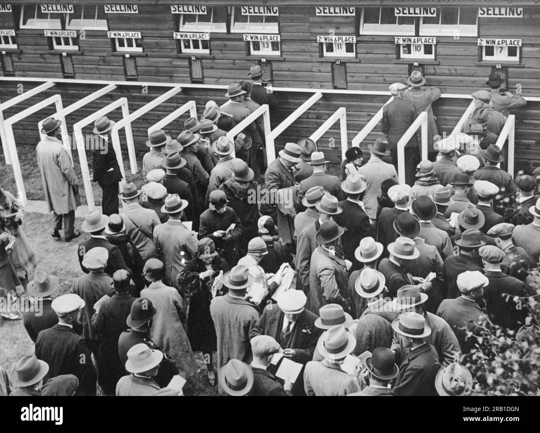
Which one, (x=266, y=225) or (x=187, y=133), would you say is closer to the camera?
(x=266, y=225)

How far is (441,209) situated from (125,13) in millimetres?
8181

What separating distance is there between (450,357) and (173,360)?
119 inches

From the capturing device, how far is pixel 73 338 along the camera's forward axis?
788cm

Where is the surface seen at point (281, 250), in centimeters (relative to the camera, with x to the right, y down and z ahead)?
(13, 39, 890)

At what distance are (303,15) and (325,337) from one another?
310 inches

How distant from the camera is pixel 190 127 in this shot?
1175 cm

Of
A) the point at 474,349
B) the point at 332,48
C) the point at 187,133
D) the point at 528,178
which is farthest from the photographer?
the point at 332,48

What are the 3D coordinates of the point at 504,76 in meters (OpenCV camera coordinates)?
(3.70, -2.20, 12.37)

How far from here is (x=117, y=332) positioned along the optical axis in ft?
27.1

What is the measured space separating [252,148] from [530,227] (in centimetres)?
565

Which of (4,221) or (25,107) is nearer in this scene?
(4,221)

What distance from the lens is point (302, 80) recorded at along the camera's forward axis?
1417 centimetres

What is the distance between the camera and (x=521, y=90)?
484 inches

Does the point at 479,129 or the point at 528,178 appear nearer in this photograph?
the point at 528,178

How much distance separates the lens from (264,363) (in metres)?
7.27

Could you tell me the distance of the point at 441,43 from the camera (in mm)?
12711

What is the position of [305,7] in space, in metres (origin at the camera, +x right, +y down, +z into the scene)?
(0.61, -3.61, 13.55)

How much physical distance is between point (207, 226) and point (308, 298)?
1.53 m

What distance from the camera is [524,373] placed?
782cm

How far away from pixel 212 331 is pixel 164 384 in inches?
46.0

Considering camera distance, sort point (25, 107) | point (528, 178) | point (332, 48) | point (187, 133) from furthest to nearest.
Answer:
point (25, 107) → point (332, 48) → point (187, 133) → point (528, 178)

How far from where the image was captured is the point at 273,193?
10.5 metres
